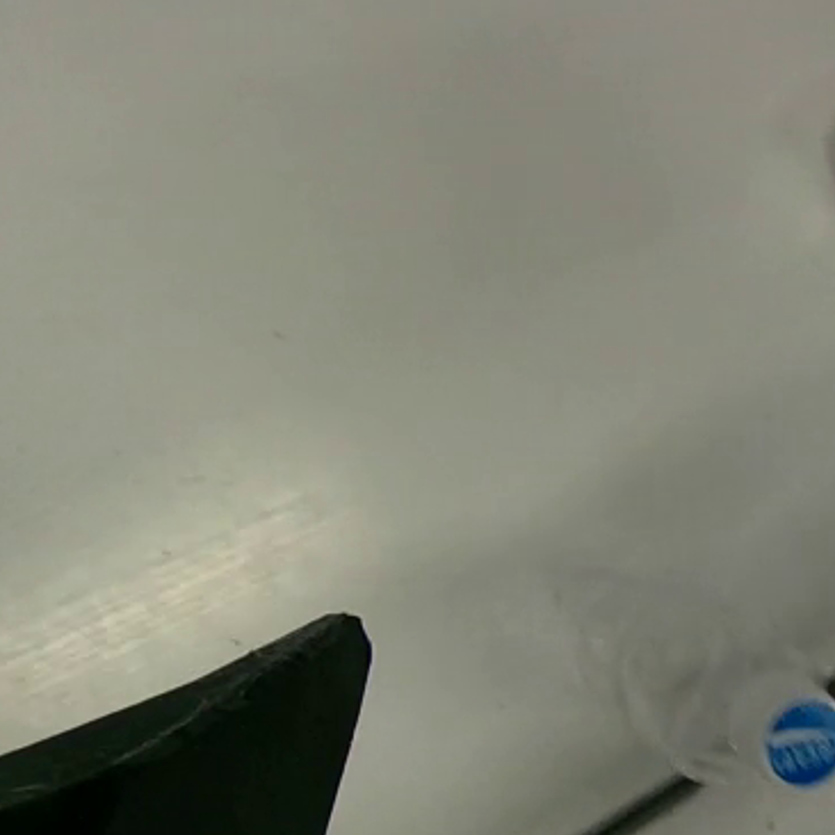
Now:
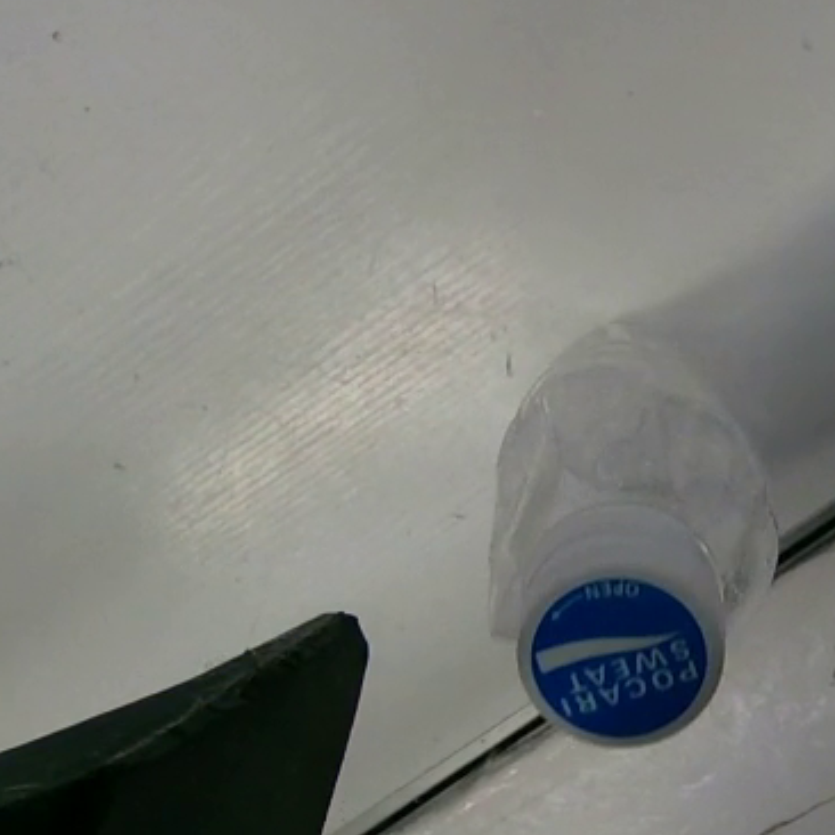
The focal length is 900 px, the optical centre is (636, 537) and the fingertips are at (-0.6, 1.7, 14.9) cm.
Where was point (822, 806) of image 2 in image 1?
out of view
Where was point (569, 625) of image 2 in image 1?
[785, 722]
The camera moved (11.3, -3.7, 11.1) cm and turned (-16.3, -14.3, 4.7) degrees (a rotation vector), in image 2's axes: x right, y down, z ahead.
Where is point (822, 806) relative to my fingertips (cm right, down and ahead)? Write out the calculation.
Match in image 1: out of view, so can't triangulate
Estimated depth ≈ 36.6 cm
Right of the camera = (x - centre x) * depth / focal length = (822 - 636) * 36.6 / 900 = 7.6 cm
Down from the camera = (y - centre y) * depth / focal length = (806 - 537) * 36.6 / 900 = 10.9 cm
From the fingertips = (right, down, depth) - fingertips = (7.6, 10.9, 36.6) - (-0.6, 1.7, 14.9) = (8.2, 9.2, 21.7) cm
Between the fingers? no
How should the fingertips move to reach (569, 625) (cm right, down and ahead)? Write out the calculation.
Match in image 1: (785, 722)
Lens distortion: small
Without the rotation = (785, 722) rotated by (16.3, 14.3, -4.7) degrees = (1033, 443)
Parallax in x = 1033 - 569 = 464 px
Pixels from centre = 1033 - 636 = 397 px
Depth = (focal length * move right - pixels from centre * move ahead) / parallax = (900 * 11.3 - 397 * 11.1) / 464 = (10170 - 4406.7) / 464 = 5763.3 / 464 = 12.4 cm
Right of the camera = (x - centre x) * depth / focal length = (569 - 636) * 12.4 / 900 = -0.9 cm
Down from the camera = (y - centre y) * depth / focal length = (625 - 537) * 12.4 / 900 = 1.2 cm
From the fingertips = (right, down, depth) - fingertips = (-0.9, 1.2, 12.4) - (-0.6, 1.7, 14.9) = (-0.3, -0.5, -2.5) cm
Between the fingers? no
